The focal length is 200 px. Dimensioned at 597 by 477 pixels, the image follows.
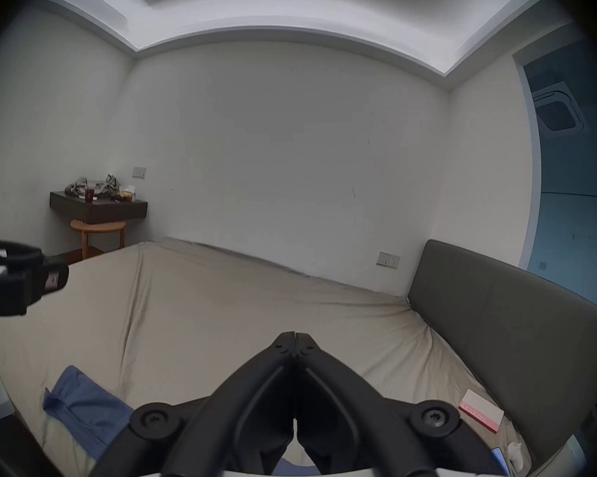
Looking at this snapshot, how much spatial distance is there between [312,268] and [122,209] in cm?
152.0

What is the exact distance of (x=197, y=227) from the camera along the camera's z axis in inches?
56.72

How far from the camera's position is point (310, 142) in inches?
52.09

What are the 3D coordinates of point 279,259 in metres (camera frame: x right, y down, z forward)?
(-0.139, 0.154, 1.452)

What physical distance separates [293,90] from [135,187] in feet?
5.13

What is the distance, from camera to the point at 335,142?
4.318 feet

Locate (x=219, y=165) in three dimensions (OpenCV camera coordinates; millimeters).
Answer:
(-572, -547, 1367)

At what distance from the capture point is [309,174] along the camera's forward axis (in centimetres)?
135.6

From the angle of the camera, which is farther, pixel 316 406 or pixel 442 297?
pixel 442 297

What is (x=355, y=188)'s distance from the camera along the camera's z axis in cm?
135.7

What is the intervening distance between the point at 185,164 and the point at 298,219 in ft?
3.23

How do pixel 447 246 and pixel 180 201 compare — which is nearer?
pixel 447 246

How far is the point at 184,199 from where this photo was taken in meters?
1.41

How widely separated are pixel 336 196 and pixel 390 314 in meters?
0.84

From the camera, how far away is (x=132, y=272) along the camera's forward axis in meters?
0.76

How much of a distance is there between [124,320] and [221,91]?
1654 millimetres

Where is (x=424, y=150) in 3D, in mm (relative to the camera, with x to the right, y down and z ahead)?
(964, -688, 1286)

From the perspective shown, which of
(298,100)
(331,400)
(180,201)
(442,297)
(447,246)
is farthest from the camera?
(180,201)

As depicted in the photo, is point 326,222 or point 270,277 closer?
point 270,277

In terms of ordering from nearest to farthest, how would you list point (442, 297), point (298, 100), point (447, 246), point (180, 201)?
point (442, 297) → point (447, 246) → point (298, 100) → point (180, 201)

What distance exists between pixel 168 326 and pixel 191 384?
246 mm

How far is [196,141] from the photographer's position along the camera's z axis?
1344mm

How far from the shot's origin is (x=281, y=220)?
1.41 meters
